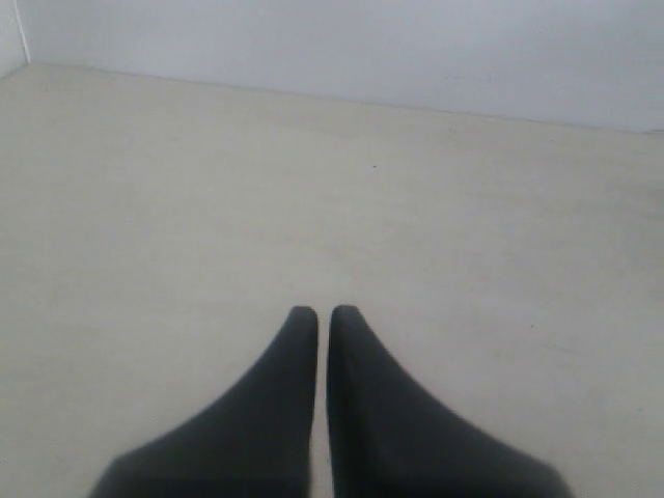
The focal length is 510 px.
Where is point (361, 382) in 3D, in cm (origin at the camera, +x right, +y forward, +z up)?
(0.5, 8.1, -2.5)

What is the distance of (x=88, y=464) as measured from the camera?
0.853 ft

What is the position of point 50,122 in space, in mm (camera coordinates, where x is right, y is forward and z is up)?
(-302, 558, 111)

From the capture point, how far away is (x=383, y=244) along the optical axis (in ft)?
1.40

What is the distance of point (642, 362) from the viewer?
34.3 centimetres

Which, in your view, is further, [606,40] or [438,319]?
[606,40]

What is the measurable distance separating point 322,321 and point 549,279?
0.35m

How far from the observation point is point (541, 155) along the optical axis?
58.3 cm

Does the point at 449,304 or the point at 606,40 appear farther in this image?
the point at 606,40

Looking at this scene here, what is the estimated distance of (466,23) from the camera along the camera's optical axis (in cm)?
60.3

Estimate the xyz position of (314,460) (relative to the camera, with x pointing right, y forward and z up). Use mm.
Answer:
(-8, 277, -126)

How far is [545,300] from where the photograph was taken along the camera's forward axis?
1.264 ft

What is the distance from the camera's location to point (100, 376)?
30.3 cm

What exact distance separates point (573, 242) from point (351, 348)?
41.3 cm

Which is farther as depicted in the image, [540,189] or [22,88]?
[22,88]

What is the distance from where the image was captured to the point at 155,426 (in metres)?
0.28

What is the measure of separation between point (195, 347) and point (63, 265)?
131 mm

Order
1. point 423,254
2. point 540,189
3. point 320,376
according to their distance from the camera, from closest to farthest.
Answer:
1. point 320,376
2. point 423,254
3. point 540,189

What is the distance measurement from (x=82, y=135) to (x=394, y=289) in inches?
14.79

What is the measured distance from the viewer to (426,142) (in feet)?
1.93

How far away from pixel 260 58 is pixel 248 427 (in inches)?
25.20

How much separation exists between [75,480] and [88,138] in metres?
0.38

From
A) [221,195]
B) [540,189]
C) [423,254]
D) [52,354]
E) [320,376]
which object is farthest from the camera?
[540,189]
